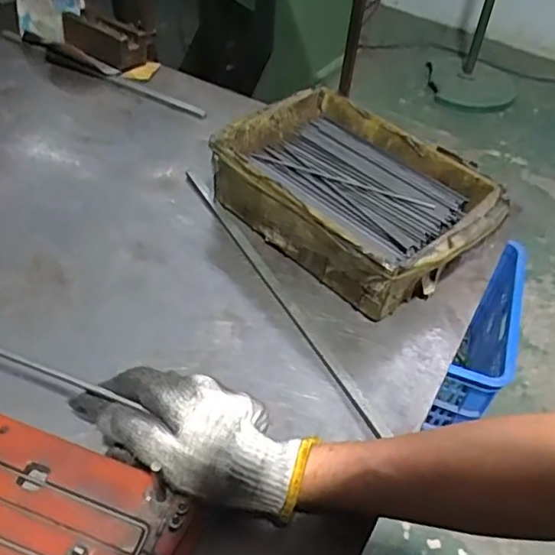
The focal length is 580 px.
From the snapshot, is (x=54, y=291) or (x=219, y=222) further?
(x=219, y=222)

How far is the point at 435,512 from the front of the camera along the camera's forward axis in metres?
0.364

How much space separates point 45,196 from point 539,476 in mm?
515

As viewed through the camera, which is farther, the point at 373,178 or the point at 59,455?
the point at 373,178

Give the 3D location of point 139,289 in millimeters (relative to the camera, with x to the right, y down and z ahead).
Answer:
(-123, 11, 513)

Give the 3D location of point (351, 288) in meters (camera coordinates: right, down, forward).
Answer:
(0.066, 0.010, 0.514)

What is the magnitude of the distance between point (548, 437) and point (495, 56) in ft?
8.011

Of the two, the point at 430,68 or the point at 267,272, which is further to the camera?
the point at 430,68

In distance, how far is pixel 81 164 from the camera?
646mm

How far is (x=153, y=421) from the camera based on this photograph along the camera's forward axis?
37.0 centimetres

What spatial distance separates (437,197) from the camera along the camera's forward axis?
22.23 inches

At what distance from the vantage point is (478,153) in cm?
194.9

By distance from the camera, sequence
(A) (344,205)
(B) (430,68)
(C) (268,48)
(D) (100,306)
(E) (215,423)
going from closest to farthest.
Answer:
1. (E) (215,423)
2. (D) (100,306)
3. (A) (344,205)
4. (B) (430,68)
5. (C) (268,48)

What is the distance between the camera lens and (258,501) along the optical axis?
363 mm

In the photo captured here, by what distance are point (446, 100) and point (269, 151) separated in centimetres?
182.0

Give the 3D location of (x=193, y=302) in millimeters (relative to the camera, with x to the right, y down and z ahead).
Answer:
(-75, 22, 508)

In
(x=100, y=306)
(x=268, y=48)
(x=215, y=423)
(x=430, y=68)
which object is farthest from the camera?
(x=268, y=48)

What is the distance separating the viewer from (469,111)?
7.201ft

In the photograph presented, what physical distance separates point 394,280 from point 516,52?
7.833 ft

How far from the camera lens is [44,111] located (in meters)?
0.714

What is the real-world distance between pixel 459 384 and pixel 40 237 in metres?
0.752

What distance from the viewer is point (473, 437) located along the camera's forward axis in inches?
14.11

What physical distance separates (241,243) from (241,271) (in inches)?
1.38
